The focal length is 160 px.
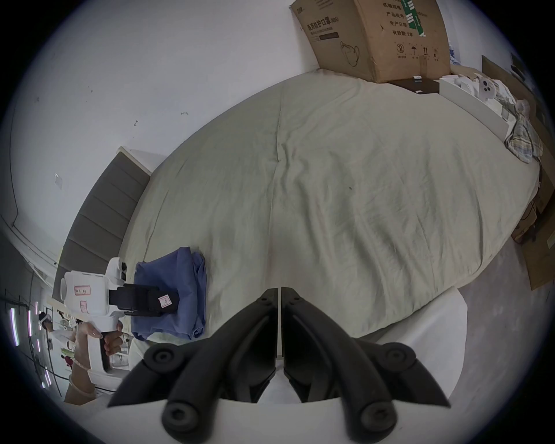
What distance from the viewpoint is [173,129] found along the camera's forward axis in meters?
0.891

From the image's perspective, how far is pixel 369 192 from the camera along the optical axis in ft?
0.704

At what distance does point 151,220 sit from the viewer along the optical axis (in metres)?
0.522

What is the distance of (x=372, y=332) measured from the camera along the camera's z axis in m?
0.138

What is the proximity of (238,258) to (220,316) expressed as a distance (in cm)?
9.9

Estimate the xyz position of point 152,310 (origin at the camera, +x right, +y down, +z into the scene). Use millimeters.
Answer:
(-195, 138, 183)

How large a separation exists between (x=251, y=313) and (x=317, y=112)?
1.573 feet

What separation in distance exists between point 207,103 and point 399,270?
3.984 feet

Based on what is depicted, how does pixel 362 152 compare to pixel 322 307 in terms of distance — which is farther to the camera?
pixel 362 152

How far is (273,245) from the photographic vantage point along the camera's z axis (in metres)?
0.241

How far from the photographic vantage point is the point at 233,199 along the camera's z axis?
1.100 ft

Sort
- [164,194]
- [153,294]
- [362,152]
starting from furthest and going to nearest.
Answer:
[164,194]
[362,152]
[153,294]

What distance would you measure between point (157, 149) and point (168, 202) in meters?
0.853

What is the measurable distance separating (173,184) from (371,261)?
27.63 inches

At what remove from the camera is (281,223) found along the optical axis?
25.2 cm

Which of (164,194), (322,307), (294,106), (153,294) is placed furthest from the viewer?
(164,194)

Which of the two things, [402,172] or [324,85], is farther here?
[324,85]

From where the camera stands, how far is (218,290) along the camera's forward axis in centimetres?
24.2

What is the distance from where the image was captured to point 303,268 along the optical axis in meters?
0.205

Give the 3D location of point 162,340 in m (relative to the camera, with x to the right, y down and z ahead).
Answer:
(-0.255, 0.261, 0.241)

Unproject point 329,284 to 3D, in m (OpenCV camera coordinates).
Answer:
(0.063, 0.075, 0.182)

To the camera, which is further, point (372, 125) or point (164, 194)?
point (164, 194)

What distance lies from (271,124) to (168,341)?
2.041 ft
